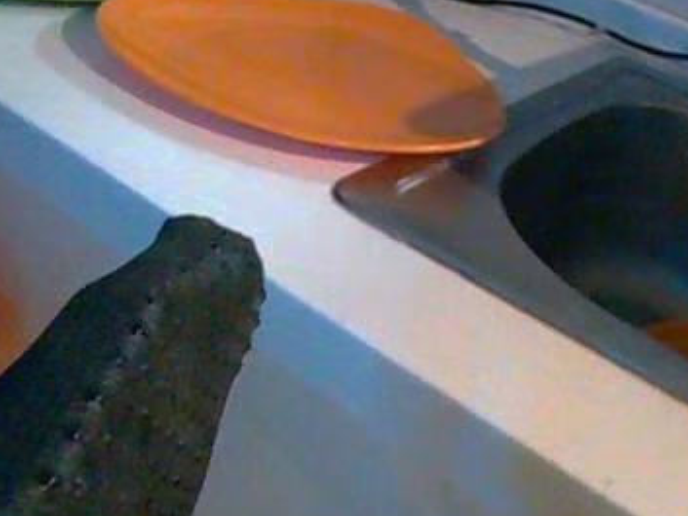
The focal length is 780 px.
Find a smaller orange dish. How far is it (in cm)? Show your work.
Position in the image: (314, 69)
Edges: (106, 40), (497, 96)
Size in pixels = sqrt((497 - 106)^2 + (96 - 40)^2) = 395 px
Physical size: about 23.0 cm
Distance from the camera = focal length * physical size / size in pixels = 780 * 23.0 / 395 = 45.4 cm
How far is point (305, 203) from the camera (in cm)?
35.9
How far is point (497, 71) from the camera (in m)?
0.587
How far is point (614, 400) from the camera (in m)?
0.296
